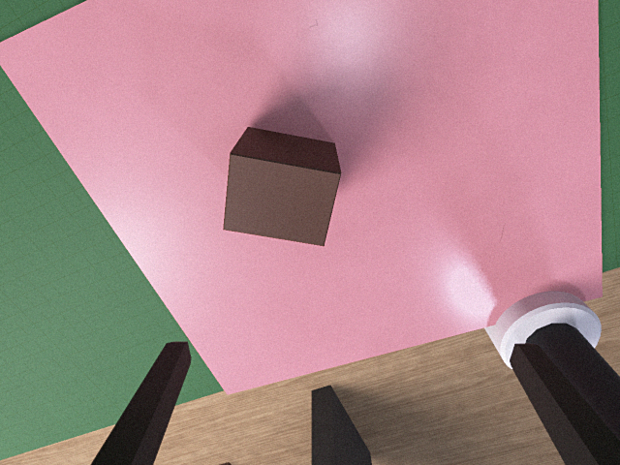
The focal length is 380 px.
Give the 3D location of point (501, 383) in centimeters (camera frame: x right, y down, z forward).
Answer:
(87.1, 68.6, 172.0)

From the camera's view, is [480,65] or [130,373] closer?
[480,65]

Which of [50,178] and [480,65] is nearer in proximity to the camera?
[480,65]

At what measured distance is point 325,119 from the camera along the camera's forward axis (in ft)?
0.904

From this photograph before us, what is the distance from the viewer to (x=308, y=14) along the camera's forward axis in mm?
245

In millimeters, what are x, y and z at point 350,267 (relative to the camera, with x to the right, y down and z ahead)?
(36, 31, 335)

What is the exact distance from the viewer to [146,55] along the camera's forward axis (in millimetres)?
256

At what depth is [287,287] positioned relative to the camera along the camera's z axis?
345 mm

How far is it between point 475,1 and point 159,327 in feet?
1.224

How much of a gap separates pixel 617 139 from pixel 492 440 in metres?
2.095

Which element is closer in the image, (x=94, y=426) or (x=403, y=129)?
(x=403, y=129)

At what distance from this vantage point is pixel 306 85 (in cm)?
26.5

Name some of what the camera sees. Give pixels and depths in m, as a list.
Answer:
- box (281, 186): 0.225 m

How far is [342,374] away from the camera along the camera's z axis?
5.570 ft

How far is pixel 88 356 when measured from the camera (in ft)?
1.278

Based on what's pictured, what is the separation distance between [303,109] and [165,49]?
101 millimetres

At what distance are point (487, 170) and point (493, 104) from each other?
4.9 centimetres

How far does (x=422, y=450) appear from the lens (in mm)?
1955
